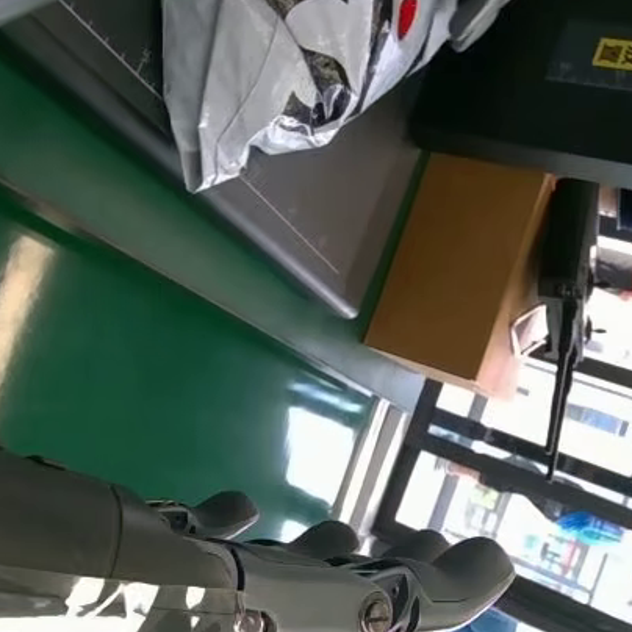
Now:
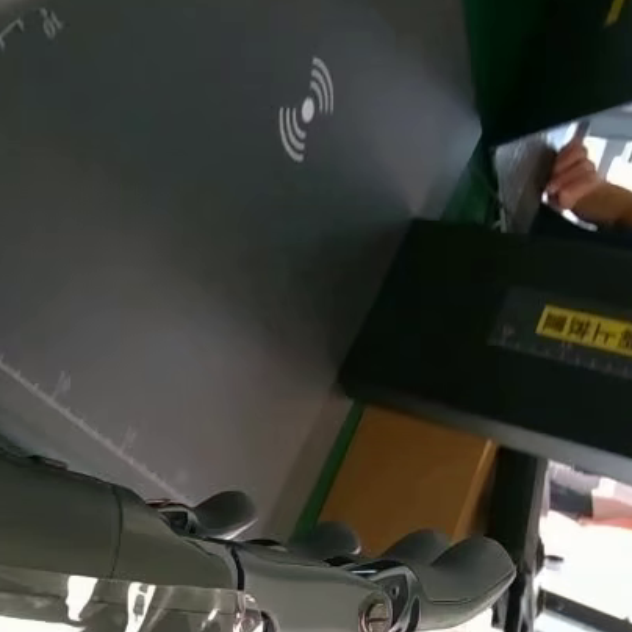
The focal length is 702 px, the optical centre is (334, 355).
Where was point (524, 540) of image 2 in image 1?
[577, 271]
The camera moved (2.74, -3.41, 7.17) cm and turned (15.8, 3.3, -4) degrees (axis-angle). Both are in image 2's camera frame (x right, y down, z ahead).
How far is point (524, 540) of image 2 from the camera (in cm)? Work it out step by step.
In image 1: (577, 271)
Lens distortion: small
Without the rotation = (577, 271) rotated by (-15.8, -3.3, 4) degrees = (533, 481)
Shift in y = 481 - 540 = -59 px
Pixels from centre = 481 - 355 = 126 px
Depth = (focal length × move down - pixels from centre × move ahead) / shift = (702 × (-3.41) - 126 × 7.17) / (-59) = (-2393.82 - 903.42) / (-59) = -3297.24 / (-59) = 55.9 cm
